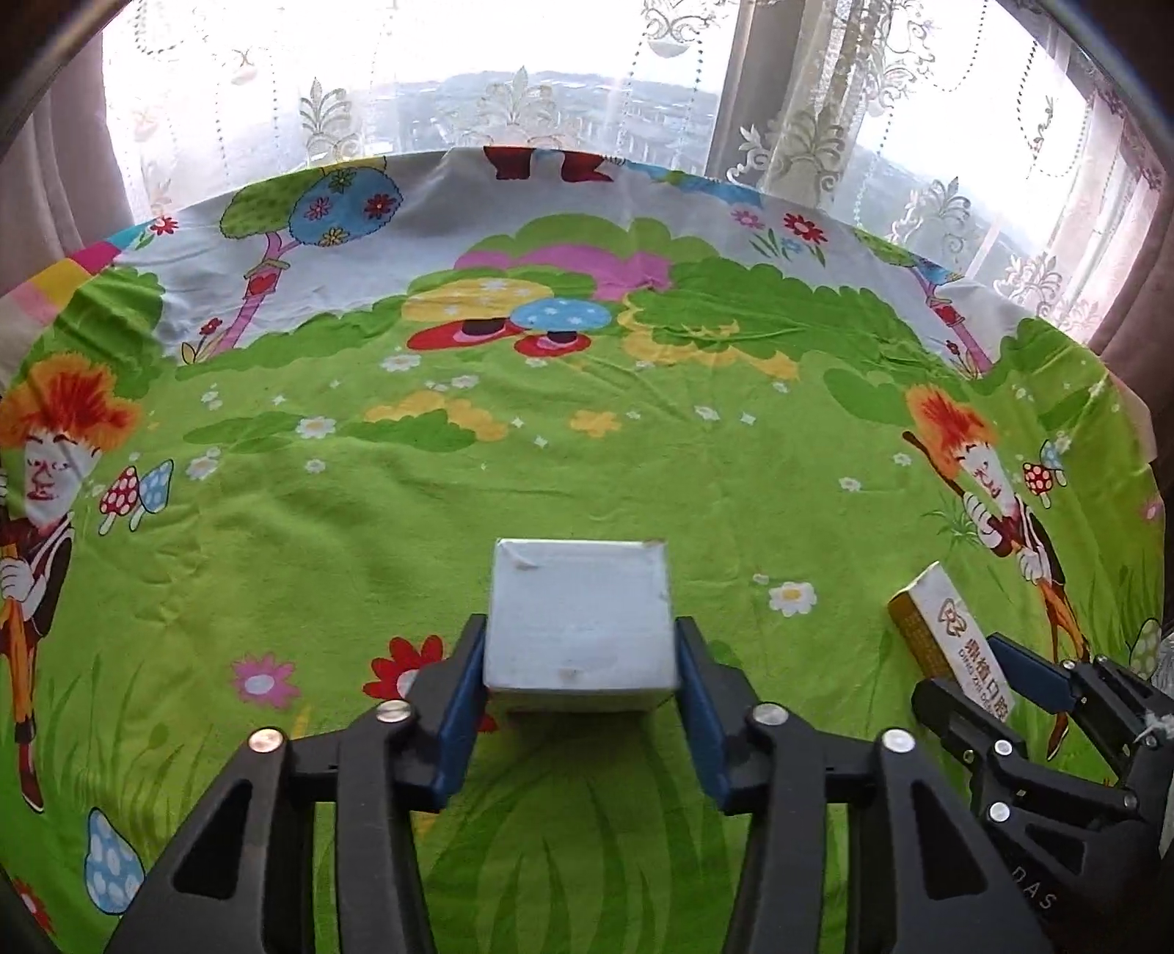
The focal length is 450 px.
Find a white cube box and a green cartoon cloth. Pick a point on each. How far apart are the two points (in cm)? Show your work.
White cube box: at (580, 614), depth ≈ 10.3 cm
Green cartoon cloth: at (275, 439), depth ≈ 17.0 cm
Offset across the image ≈ 14.9 cm
Depth offset = 17.0 − 10.3 = 6.7 cm
Distance = √(offset across the image² + depth offset²) = √(14.9² + 6.7²) = 16.3 cm
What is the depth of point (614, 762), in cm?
11.4
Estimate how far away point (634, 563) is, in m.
0.110
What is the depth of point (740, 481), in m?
0.180
